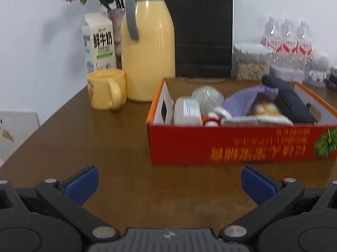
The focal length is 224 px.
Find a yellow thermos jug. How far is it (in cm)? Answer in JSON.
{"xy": [148, 50], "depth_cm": 51.4}
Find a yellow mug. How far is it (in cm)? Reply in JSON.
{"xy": [106, 93], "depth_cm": 50.3}
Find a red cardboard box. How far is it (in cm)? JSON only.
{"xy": [247, 145], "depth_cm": 30.3}
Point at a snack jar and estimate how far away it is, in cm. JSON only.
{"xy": [251, 62], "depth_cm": 62.6}
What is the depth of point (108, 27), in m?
0.59
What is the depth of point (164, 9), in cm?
50.9
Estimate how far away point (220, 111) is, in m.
0.39
